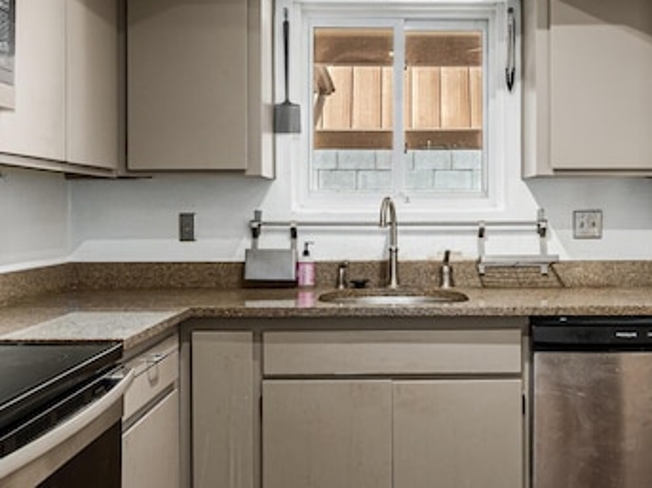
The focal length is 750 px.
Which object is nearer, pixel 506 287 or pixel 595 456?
pixel 595 456

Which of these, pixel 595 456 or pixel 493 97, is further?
pixel 493 97

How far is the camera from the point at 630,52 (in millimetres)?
2586

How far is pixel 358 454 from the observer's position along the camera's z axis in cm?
241

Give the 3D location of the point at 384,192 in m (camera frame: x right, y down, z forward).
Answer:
(0.25, -0.21, 3.09)

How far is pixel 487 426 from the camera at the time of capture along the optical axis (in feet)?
7.78

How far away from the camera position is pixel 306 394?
2.41 meters

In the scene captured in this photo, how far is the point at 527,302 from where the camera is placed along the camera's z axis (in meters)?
2.39

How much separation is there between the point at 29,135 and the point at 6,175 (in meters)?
0.61

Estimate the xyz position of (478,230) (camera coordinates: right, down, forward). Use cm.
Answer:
(61, -5, 295)

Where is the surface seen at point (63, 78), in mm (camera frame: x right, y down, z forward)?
(-771, -491, 2291)

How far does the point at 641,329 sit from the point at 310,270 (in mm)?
1242

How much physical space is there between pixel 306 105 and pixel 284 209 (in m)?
0.44

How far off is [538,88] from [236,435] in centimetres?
158

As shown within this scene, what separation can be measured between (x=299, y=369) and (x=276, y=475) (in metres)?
0.34

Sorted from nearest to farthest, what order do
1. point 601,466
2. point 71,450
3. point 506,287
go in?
point 71,450
point 601,466
point 506,287

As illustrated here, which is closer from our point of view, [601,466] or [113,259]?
[601,466]

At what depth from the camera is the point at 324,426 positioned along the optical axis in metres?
2.41

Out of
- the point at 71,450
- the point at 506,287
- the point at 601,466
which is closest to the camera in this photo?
the point at 71,450

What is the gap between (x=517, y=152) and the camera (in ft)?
9.68

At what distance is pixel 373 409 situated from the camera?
2.39 m

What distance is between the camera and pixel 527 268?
290 centimetres

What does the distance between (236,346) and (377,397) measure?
0.47 m
